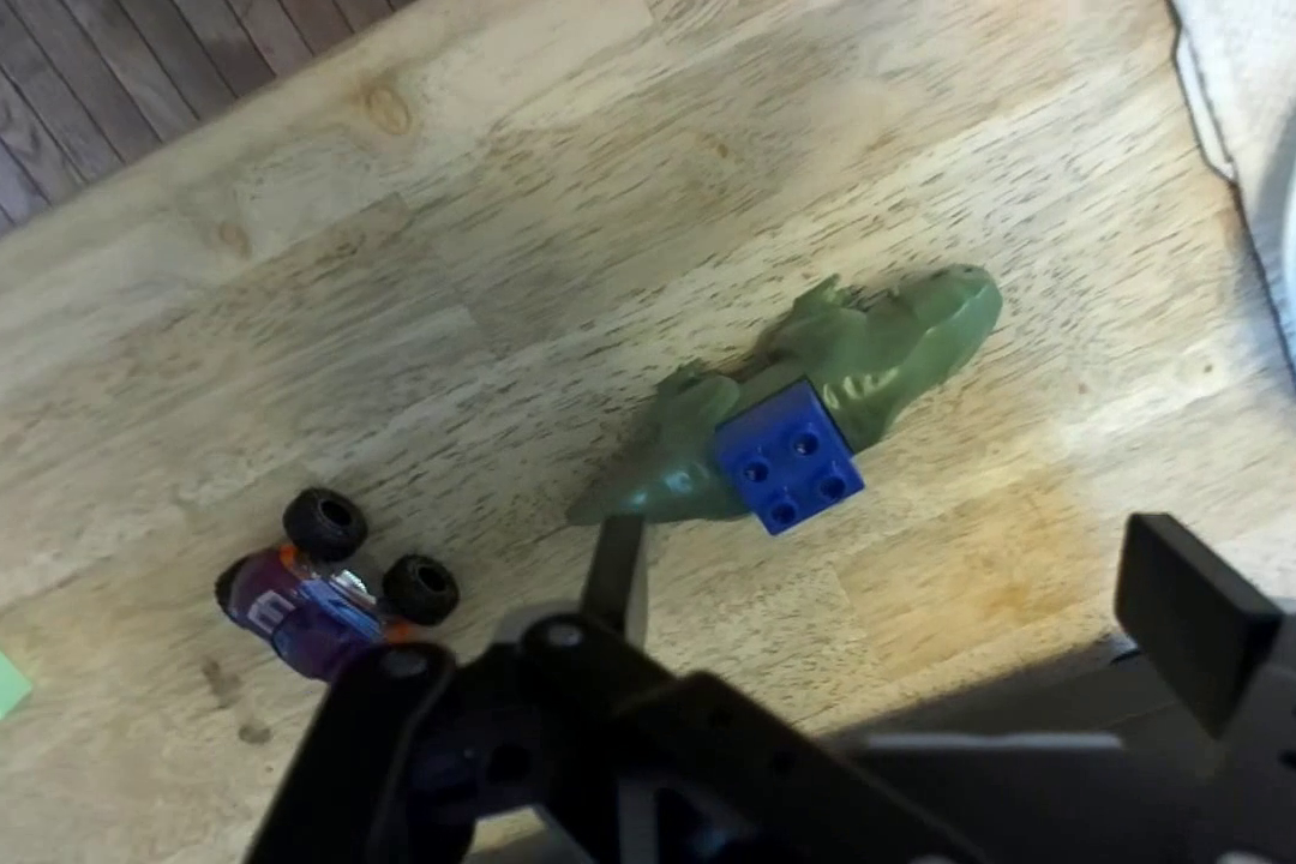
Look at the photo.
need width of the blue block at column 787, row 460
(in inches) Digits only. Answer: 1.4
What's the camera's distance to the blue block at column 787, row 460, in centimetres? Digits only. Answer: 24.7
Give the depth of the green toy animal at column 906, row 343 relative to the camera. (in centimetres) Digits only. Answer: 26.3
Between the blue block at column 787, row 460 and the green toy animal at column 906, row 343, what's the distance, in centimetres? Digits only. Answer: 5.3
